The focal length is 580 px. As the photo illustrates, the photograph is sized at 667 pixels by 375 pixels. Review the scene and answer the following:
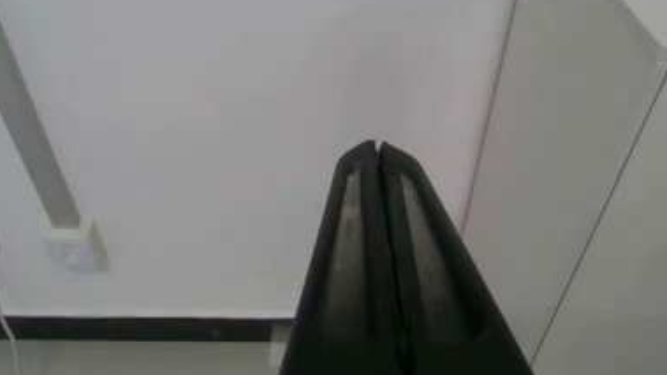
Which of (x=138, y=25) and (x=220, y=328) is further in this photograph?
(x=220, y=328)

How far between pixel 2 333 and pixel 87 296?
0.632 feet

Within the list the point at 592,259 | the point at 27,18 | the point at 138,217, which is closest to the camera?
the point at 592,259

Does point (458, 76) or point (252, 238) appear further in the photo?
point (252, 238)

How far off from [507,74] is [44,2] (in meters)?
0.47

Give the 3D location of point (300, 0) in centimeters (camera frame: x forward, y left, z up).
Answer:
(56.5, 3.3, 18.2)

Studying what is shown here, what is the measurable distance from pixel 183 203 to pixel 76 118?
16.9 cm

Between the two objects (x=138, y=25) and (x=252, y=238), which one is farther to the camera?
(x=252, y=238)

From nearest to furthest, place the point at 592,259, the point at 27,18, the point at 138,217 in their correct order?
1. the point at 592,259
2. the point at 27,18
3. the point at 138,217

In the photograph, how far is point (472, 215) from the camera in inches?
28.88

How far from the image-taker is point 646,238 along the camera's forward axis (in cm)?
40.2

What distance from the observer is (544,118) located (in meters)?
0.49

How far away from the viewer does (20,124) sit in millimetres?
644

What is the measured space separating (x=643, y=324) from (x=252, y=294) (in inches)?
22.26

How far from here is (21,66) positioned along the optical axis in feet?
2.00

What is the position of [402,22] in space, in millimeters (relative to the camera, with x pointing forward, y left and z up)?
(578, -69, 166)

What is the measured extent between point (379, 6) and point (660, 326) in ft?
1.26

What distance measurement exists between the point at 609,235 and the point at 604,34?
0.445 feet

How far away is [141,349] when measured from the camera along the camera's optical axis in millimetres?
953

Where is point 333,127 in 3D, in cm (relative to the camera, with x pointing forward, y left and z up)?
(66.8, 0.0, 6.9)

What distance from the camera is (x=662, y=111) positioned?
0.33 meters

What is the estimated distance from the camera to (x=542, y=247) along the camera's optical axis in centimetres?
49.5

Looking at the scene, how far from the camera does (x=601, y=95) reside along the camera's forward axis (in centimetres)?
38.6
